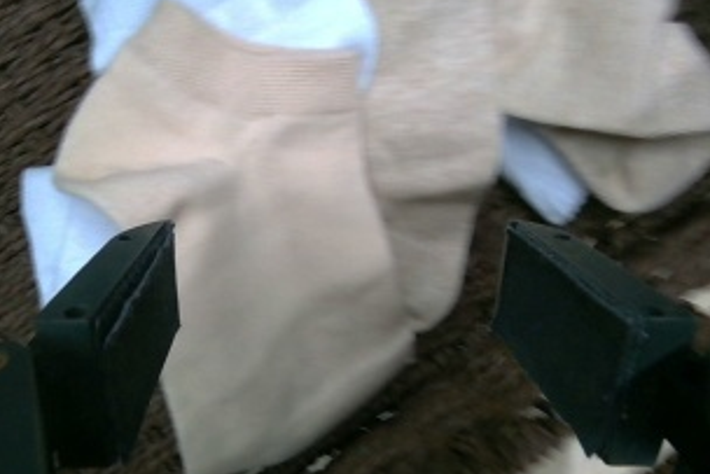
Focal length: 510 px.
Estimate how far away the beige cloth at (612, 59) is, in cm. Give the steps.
Actual span ≈ 6.2 cm
Endpoints: (505, 107), (684, 28)
Span in pixels = √((684 - 505)² + (107 - 28)²) = 196 px
Depth = focal length · actual span / span in pixels = 510 · 6.2 / 196 = 16.1 cm
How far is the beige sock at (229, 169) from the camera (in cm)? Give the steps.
Actual span ≈ 13.9 cm
Endpoints: (159, 6), (337, 421)
Span in pixels = √((337 - 159)² + (421 - 6)²) = 452 px
Depth = focal length · actual span / span in pixels = 510 · 13.9 / 452 = 15.7 cm
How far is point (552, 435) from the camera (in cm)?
13.0
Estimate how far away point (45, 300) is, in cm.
15.7
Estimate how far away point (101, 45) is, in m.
0.152
